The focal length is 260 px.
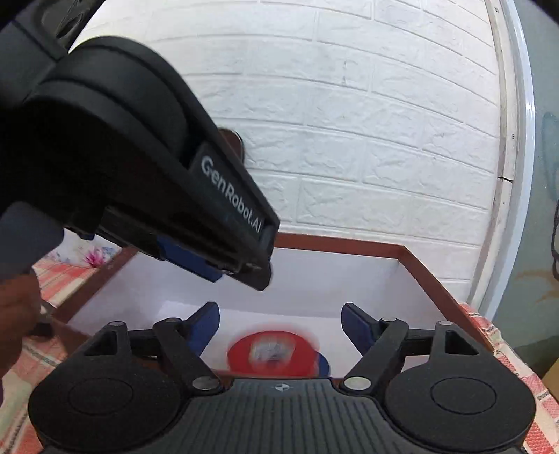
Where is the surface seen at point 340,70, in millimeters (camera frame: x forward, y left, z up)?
(326, -87, 267)

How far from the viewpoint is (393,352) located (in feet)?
0.227

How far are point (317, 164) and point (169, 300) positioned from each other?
0.280 m

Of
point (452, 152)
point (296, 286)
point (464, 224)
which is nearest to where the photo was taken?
point (296, 286)

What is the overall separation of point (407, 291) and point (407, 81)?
1.095ft

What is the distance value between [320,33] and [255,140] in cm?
21.3

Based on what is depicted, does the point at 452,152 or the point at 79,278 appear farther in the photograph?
the point at 452,152

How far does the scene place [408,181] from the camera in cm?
37.9

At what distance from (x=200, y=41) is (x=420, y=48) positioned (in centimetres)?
37.1

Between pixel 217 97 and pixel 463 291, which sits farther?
pixel 463 291

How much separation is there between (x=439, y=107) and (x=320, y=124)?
0.219m

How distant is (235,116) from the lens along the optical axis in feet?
1.140

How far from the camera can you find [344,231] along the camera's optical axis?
1.321ft

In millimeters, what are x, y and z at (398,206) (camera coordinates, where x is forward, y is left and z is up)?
(392, -187, 62)

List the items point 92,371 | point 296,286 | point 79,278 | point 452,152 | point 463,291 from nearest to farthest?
point 92,371, point 296,286, point 79,278, point 452,152, point 463,291

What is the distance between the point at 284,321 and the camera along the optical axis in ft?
0.982

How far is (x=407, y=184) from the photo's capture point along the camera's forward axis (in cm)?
38.0

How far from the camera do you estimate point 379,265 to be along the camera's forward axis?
27.7 cm

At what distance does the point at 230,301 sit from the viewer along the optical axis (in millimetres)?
301

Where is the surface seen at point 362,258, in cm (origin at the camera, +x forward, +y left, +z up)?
(27.6, -8.7, -1.5)

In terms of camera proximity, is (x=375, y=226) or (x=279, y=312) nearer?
(x=279, y=312)

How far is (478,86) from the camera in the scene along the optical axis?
31.8 cm

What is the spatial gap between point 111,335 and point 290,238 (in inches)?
8.43
